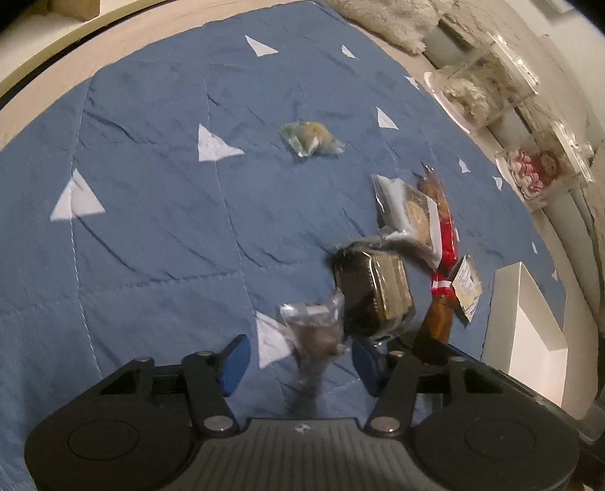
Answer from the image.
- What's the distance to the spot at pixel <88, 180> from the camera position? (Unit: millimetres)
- 131 mm.
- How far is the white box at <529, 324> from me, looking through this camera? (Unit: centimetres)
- 38.5 cm.
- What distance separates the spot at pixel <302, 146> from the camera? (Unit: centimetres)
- 22.2 cm.
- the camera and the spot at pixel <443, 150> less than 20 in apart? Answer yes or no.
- Yes.
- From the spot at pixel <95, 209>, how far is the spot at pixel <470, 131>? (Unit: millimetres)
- 709 mm.
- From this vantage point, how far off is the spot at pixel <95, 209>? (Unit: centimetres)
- 13.1 cm.
